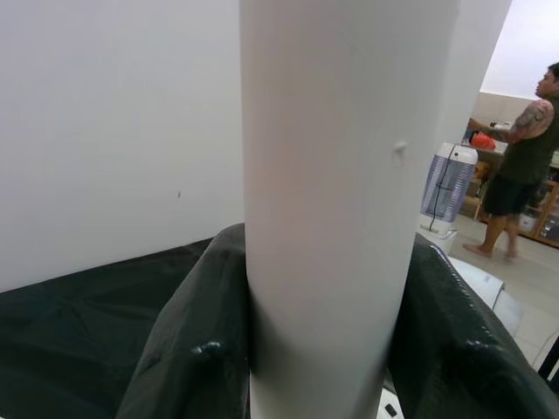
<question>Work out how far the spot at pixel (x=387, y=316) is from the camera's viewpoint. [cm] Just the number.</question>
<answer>6.5</answer>
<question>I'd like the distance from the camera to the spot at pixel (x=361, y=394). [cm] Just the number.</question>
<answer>7.0</answer>
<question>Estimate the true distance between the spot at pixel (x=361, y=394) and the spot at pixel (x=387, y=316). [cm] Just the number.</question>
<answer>1.8</answer>
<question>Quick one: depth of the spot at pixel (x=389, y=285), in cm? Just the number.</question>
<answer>6.2</answer>
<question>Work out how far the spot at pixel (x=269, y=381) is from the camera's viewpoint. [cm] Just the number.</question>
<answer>7.2</answer>
